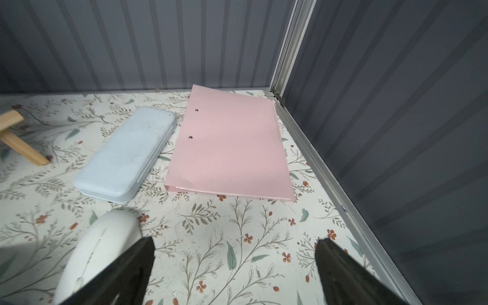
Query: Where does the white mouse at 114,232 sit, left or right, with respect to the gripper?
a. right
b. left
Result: b
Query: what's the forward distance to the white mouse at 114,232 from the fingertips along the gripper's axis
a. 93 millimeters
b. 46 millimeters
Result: a
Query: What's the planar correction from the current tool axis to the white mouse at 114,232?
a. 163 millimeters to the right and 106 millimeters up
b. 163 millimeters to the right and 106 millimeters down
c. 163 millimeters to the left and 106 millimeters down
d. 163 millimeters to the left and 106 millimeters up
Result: c
